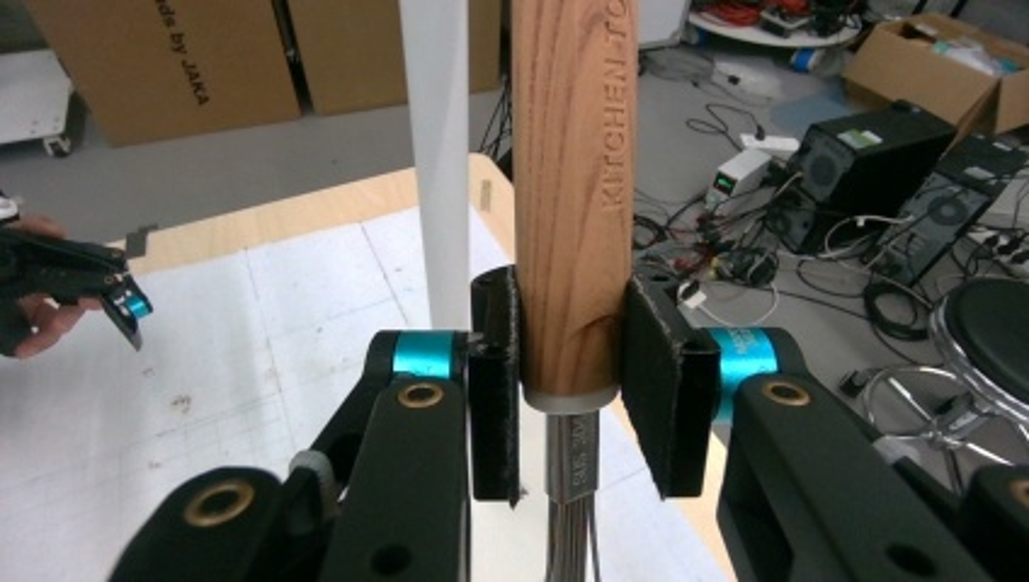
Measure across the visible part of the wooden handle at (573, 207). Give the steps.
Physical size ≈ 2.1 cm
Edge pixels: (518, 207), (629, 207)
Size in pixels = 629 - 518 = 111 px
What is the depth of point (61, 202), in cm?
154.7
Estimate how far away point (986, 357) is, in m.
0.805
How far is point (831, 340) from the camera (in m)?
1.373
